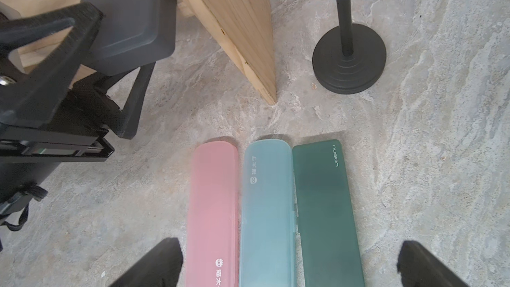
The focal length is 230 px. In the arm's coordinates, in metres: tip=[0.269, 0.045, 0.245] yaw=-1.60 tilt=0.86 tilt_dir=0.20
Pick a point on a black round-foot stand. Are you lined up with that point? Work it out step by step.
Black round-foot stand: pixel (345, 74)
Spot straight below the gripper: (334, 225)
Error right in the picture: about 0.030 m
Error up in the picture: about 0.196 m
Picture right, in the arm's axes = (cos(yaw), sin(yaw)) = (cos(-1.60), sin(-1.60)) = (-0.029, -1.000)
Picture up, in the arm's axes = (-sin(yaw), cos(yaw)) = (1.000, -0.029)
Move = error right * picture right + error up * picture up = 0.030 * (-0.029, -1.000) + 0.196 * (1.000, -0.029) = (0.195, -0.036) m
Goal = tip + move = (0.269, 0.045) + (0.195, -0.036) = (0.464, 0.009) m
Distance to move = sqrt(0.195^2 + (-0.036)^2) = 0.198 m
Lined up (within 0.02 m)? 0.198 >= 0.02, so no
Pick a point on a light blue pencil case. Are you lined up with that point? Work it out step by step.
Light blue pencil case: pixel (267, 255)
Spot straight below the gripper: (334, 225)
Error right in the picture: about -0.091 m
Error up in the picture: about -0.036 m
Picture right, in the arm's axes = (cos(yaw), sin(yaw)) = (cos(-1.60), sin(-1.60)) = (-0.029, -1.000)
Picture up, in the arm's axes = (-sin(yaw), cos(yaw)) = (1.000, -0.029)
Move = error right * picture right + error up * picture up = -0.091 * (-0.029, -1.000) + (-0.036) * (1.000, -0.029) = (-0.033, 0.092) m
Goal = tip + move = (0.269, 0.045) + (-0.033, 0.092) = (0.236, 0.137) m
Distance to move = sqrt((-0.033)^2 + 0.092^2) = 0.098 m
Lined up (within 0.02 m)? 0.098 >= 0.02, so no
